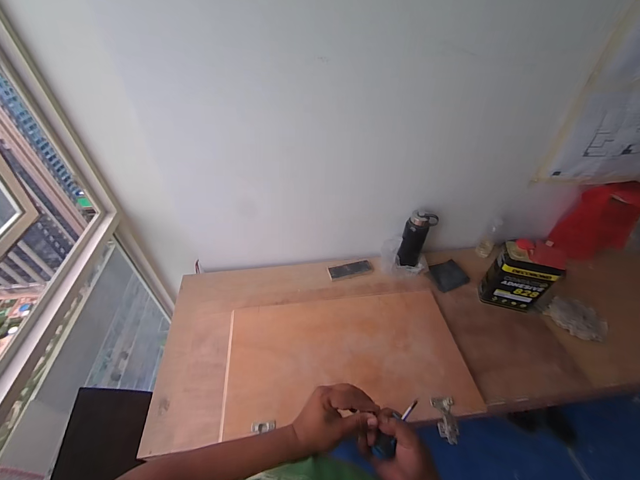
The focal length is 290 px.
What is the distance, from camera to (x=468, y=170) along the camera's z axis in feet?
3.571

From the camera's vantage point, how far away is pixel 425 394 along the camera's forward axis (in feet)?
2.701

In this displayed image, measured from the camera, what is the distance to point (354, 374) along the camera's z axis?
0.838 m

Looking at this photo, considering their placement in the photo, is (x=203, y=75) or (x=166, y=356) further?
(x=166, y=356)

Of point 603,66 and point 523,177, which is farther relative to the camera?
point 523,177

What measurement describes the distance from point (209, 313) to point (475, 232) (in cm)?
106.0

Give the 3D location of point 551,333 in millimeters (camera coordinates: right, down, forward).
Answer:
(760, 308, 945)

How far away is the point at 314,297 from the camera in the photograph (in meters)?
1.074

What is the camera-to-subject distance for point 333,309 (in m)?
1.019

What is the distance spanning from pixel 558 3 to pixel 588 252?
36.82 inches

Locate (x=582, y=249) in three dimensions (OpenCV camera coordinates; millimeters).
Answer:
(1076, 39, 1178)

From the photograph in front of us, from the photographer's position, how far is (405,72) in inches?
37.29

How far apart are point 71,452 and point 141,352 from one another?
20.22 inches

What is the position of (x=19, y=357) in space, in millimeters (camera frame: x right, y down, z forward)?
(-644, 253, 616)

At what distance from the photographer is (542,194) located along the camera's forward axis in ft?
3.703

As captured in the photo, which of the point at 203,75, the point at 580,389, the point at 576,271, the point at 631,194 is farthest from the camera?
the point at 576,271

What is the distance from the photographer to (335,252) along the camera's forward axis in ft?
4.019

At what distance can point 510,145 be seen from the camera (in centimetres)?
99.9

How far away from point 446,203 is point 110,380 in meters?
1.463

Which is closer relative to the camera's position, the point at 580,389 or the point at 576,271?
the point at 580,389

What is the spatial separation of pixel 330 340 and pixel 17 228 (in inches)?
39.19

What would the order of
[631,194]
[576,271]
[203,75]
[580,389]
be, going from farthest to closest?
[576,271] → [631,194] → [580,389] → [203,75]

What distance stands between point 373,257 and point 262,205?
0.501 m
